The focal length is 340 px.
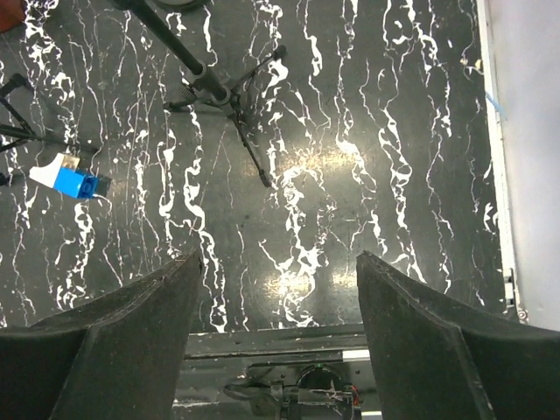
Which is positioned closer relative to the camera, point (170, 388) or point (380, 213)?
point (170, 388)

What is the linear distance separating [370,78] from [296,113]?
0.11 m

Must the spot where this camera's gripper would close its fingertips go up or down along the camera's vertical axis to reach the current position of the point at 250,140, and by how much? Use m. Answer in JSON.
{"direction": "up", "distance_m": 0.118}

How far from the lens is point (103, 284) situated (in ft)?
1.63

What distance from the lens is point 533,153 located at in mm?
398

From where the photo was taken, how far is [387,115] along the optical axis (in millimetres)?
443

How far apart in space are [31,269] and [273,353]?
38.3 centimetres

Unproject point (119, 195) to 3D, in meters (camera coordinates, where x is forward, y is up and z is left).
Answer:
(0.489, 0.026, 0.230)

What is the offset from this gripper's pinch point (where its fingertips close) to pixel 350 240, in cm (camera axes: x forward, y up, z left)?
(30.5, -1.6, -9.4)

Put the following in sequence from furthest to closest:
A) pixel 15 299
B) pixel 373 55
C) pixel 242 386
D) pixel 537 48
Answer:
pixel 15 299 > pixel 242 386 > pixel 373 55 > pixel 537 48

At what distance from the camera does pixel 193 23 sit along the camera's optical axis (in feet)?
1.54

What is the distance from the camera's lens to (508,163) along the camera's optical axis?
16.70 inches

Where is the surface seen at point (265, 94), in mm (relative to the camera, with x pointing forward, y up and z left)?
(460, 160, 20)

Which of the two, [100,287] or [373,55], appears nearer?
[373,55]

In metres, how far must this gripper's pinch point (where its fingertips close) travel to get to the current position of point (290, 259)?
0.32

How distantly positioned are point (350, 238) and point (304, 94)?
199 millimetres

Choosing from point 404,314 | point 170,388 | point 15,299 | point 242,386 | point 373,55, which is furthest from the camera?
point 15,299

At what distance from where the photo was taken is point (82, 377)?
0.06m

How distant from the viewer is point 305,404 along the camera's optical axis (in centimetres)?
34.6

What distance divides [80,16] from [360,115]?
0.42 meters

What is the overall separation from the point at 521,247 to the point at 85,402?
1.630ft

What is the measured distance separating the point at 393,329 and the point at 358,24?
17.63 inches

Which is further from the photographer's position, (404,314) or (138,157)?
(138,157)

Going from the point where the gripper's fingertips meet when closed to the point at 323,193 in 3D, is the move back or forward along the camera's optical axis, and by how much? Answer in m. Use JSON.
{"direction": "forward", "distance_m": 0.306}

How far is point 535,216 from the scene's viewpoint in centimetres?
40.4

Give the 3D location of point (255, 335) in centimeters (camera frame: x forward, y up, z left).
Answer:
(47.7, -17.0, 3.5)

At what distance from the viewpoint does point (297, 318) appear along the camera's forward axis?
0.47m
